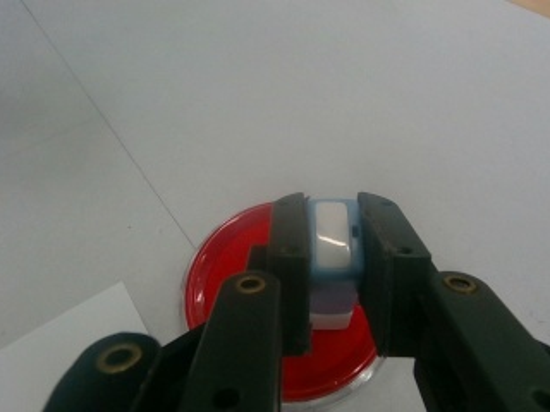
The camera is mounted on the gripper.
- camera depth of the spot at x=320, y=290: 9.1 cm
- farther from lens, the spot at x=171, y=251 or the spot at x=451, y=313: The spot at x=171, y=251
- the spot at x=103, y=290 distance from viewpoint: 15.5 cm
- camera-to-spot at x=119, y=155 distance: 20.0 cm
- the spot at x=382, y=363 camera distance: 12.8 cm
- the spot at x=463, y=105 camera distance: 20.8 cm
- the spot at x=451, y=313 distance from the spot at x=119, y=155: 18.4 cm
